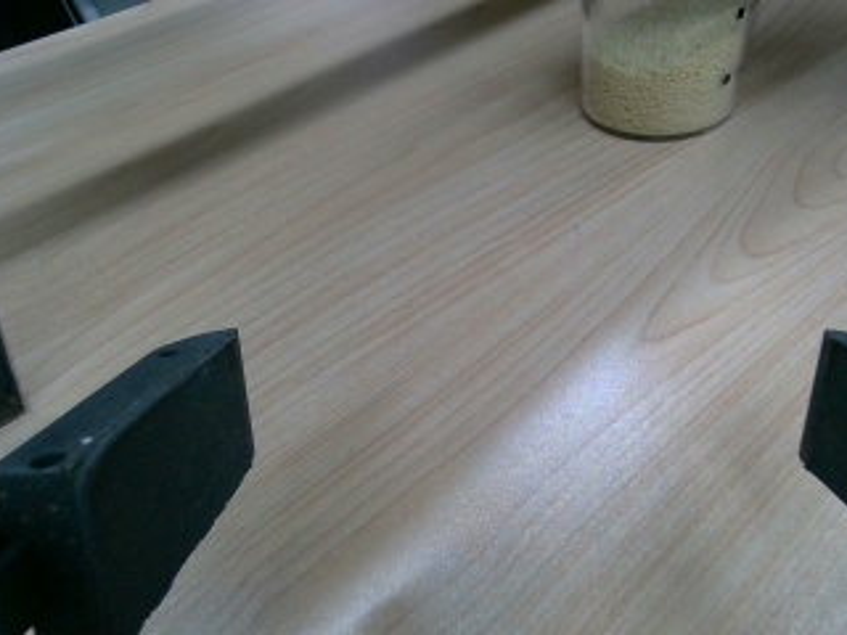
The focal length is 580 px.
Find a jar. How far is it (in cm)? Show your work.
Location: (663, 46)
Edge pixels: (583, 70), (737, 70)
Size in pixels = 737 - 583 = 154 px
Actual size ~ 5.3 cm
Distance = focal length * actual size / size in pixels = 580 * 5.3 / 154 = 20.0 cm
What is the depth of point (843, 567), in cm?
10.7
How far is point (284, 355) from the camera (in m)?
0.161
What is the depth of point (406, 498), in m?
0.127
